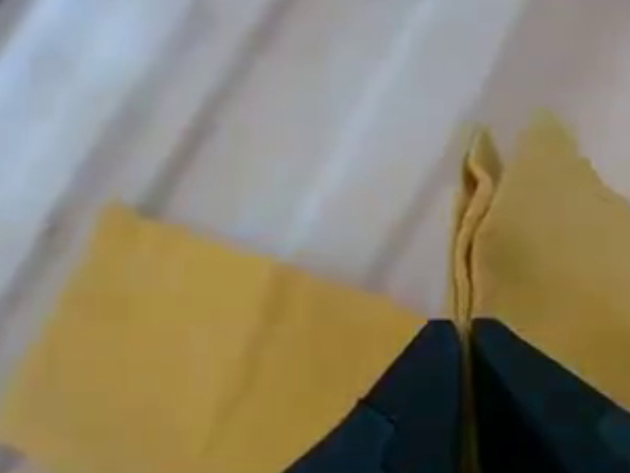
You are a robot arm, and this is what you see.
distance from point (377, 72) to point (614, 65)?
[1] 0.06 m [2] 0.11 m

2

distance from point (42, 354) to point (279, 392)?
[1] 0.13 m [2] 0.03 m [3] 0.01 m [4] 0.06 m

1

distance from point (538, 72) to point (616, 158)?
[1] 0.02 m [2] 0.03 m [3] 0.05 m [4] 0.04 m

3

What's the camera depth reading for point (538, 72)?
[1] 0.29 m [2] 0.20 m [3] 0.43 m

1

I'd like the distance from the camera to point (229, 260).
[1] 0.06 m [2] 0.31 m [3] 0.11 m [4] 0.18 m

2

